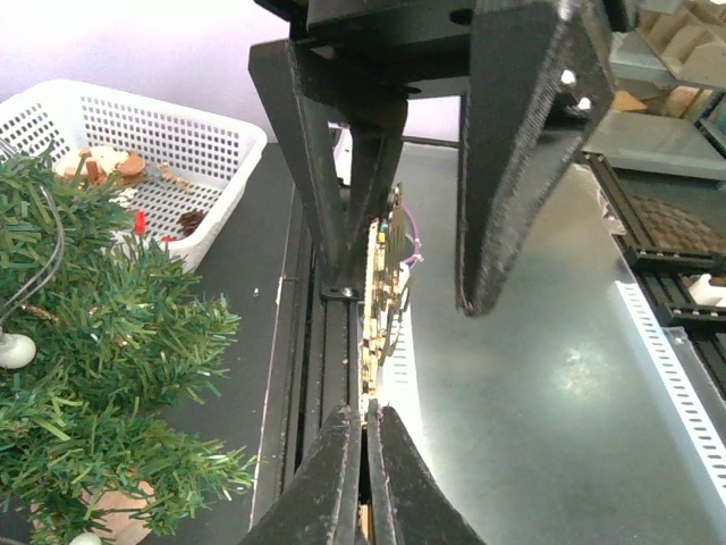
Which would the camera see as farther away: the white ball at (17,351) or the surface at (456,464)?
The surface at (456,464)

